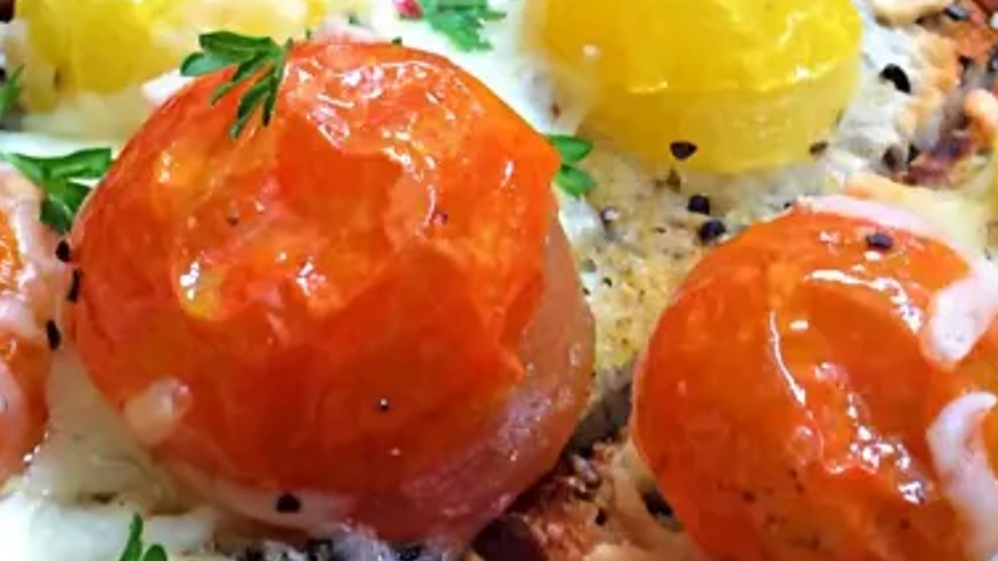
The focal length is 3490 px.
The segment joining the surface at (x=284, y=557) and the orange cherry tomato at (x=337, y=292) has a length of 22 mm.
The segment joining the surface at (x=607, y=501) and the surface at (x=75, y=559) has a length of 36 mm.
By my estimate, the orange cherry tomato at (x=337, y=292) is 220 mm from the camera.
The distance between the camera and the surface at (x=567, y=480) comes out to 239 mm.
